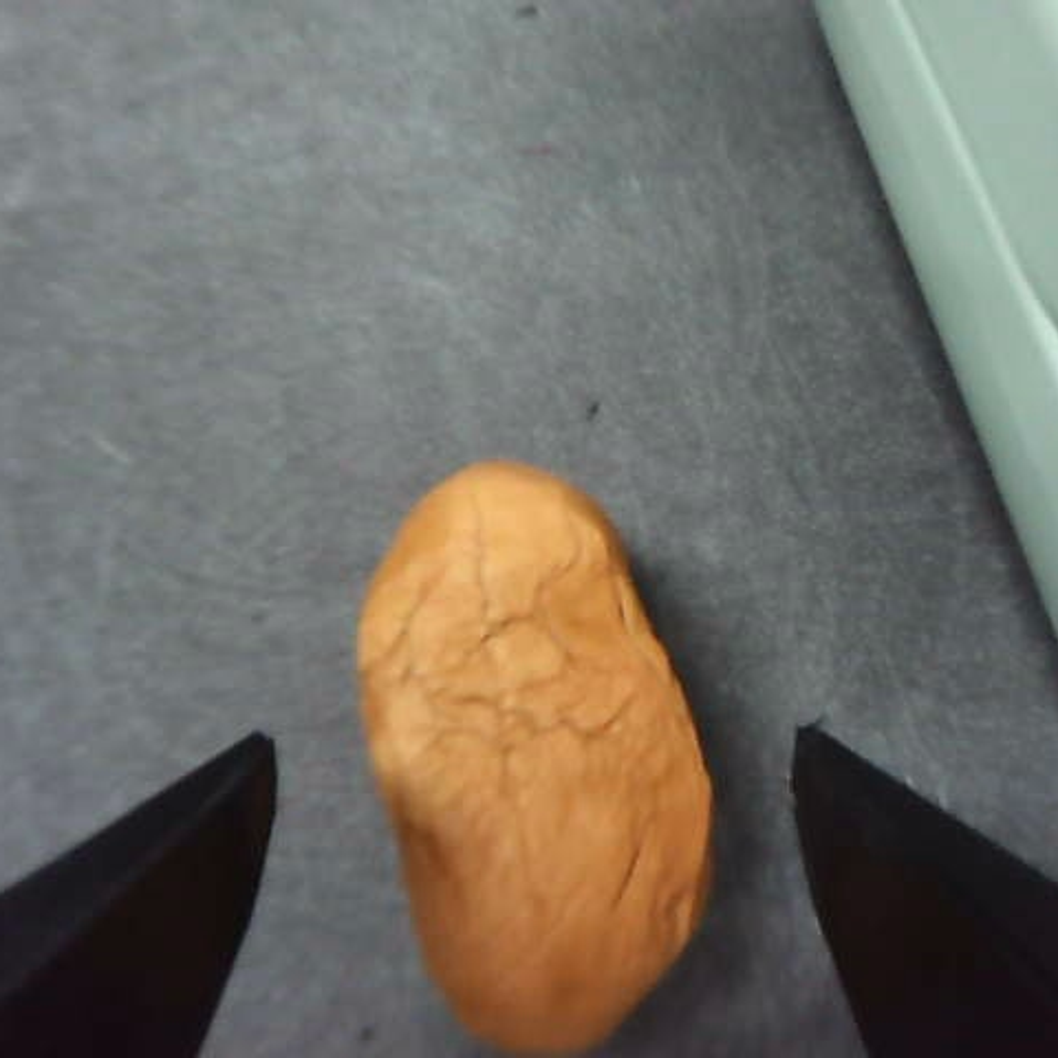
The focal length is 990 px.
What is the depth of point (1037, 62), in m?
0.152
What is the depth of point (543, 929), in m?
0.137
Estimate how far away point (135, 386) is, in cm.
21.3
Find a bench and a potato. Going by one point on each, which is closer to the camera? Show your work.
Bench: pixel (142, 395), depth ≈ 21.3 cm
Potato: pixel (534, 865), depth ≈ 13.9 cm
Comparison: 13.9 < 21.3
Answer: potato
